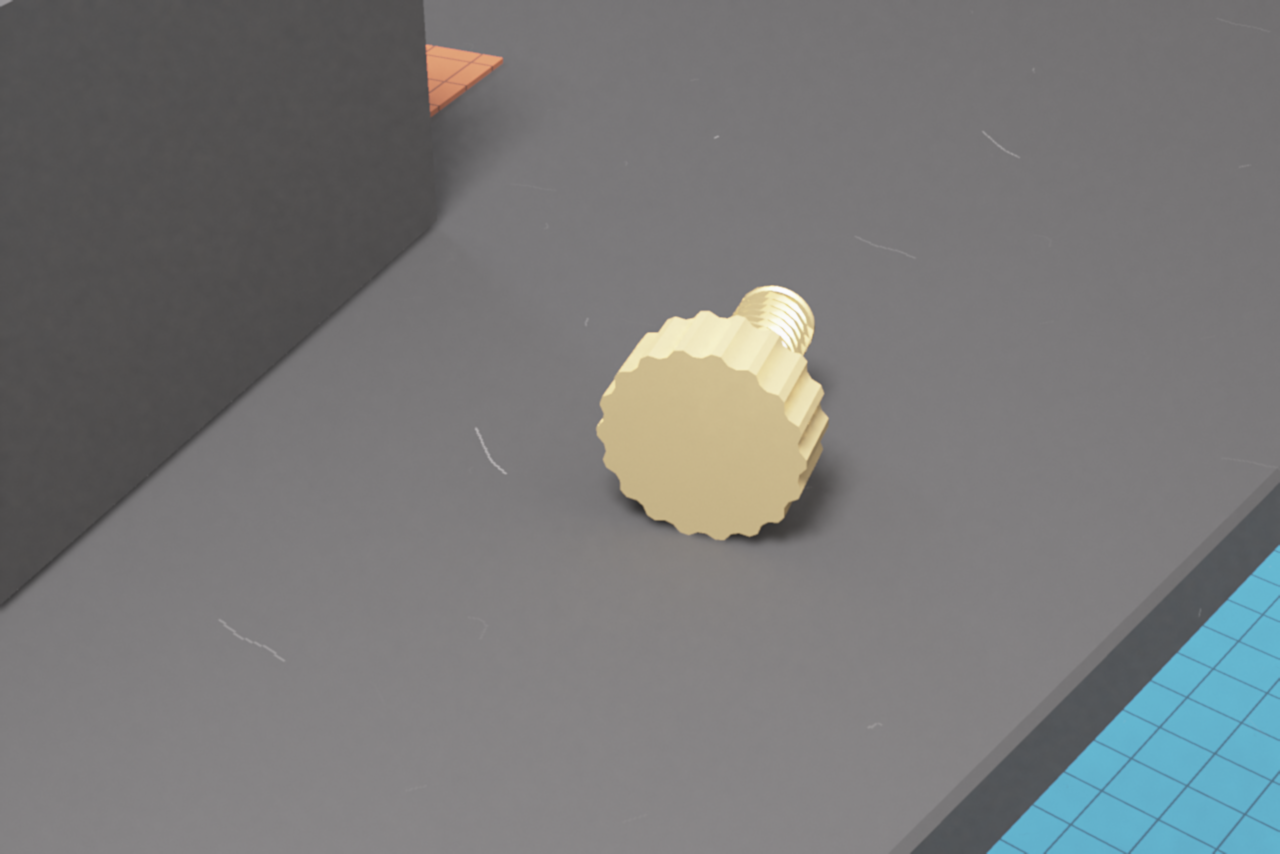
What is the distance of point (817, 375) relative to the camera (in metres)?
0.481

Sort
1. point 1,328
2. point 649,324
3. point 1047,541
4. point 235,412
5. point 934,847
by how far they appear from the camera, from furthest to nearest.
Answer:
point 649,324, point 235,412, point 1047,541, point 1,328, point 934,847

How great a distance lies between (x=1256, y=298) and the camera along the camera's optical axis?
516 mm

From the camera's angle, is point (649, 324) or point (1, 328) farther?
point (649, 324)

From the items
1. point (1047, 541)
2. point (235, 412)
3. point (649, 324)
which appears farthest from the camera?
point (649, 324)

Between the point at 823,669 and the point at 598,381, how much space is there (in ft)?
0.402

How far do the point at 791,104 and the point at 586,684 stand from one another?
11.89 inches

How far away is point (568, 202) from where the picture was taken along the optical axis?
0.565m

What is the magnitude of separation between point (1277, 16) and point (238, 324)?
430 millimetres

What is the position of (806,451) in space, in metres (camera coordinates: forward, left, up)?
(0.403, -0.036, -0.005)

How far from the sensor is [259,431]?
0.458m

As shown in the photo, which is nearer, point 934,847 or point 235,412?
point 934,847

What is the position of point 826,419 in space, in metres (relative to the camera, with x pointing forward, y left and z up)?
(0.414, -0.041, 0.002)

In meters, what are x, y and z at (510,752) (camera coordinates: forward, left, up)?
(0.362, 0.025, -0.063)

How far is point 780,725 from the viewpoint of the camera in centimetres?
36.9

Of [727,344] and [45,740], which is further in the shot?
[727,344]

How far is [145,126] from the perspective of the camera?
41.0 centimetres

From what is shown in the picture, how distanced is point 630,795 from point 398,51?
0.784 ft

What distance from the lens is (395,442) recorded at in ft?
1.490

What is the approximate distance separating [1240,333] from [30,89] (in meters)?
0.310

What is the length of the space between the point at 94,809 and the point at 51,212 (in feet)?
0.401

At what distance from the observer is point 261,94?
0.450m

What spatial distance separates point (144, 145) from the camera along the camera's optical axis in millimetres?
411
